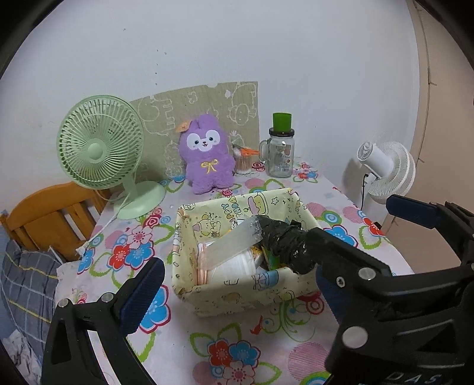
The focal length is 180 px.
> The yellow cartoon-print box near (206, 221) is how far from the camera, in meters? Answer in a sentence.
The yellow cartoon-print box near (206, 221) sits 0.305 m from the camera.
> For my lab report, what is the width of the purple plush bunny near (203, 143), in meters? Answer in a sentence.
The breadth of the purple plush bunny near (203, 143) is about 0.125 m.
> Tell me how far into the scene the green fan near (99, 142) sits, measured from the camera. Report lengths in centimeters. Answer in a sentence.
The estimated depth of the green fan near (99, 142) from the camera is 26.0 cm.
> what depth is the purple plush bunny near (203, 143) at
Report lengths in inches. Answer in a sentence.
The z-distance from the camera to the purple plush bunny near (203, 143) is 17.9 in.
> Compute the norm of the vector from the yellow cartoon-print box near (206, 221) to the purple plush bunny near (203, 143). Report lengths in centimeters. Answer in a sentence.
The vector from the yellow cartoon-print box near (206, 221) to the purple plush bunny near (203, 143) has a length of 24.7 cm.
